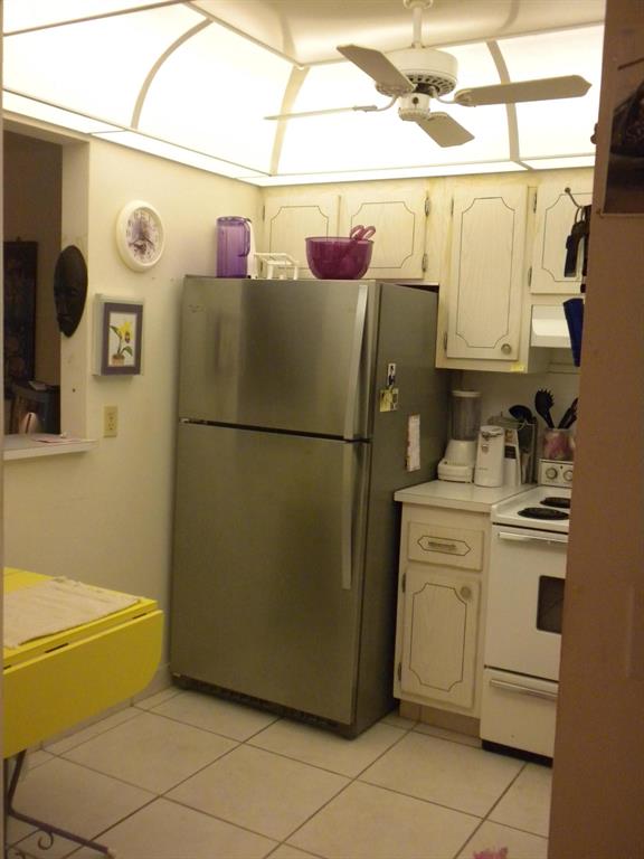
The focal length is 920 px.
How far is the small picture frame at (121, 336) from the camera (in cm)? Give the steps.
Edges: (117, 298), (117, 376)
Actual size: about 28.3 cm
Apparent size = 376 - 298 = 78 px
Distance from the camera = focal length * actual size / apparent size = 920 * 28.3 / 78 = 333.8 cm
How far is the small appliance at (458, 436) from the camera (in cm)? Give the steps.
Edges: (465, 390), (454, 482)
Actual size: about 38.5 cm
Apparent size = sqrt((465 - 454)^2 + (482 - 390)^2) = 93 px
Distance from the camera = focal length * actual size / apparent size = 920 * 38.5 / 93 = 380.9 cm
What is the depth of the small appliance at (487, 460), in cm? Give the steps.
Edges: (492, 425), (487, 487)
Actual size: about 25.5 cm
Apparent size = sqrt((492 - 487)^2 + (487 - 425)^2) = 62 px
Distance from the camera = focal length * actual size / apparent size = 920 * 25.5 / 62 = 378.4 cm
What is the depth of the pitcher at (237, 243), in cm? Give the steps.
Edges: (234, 216), (234, 278)
Actual size: about 25.1 cm
Apparent size = 278 - 216 = 62 px
Distance from the camera = focal length * actual size / apparent size = 920 * 25.1 / 62 = 372.5 cm
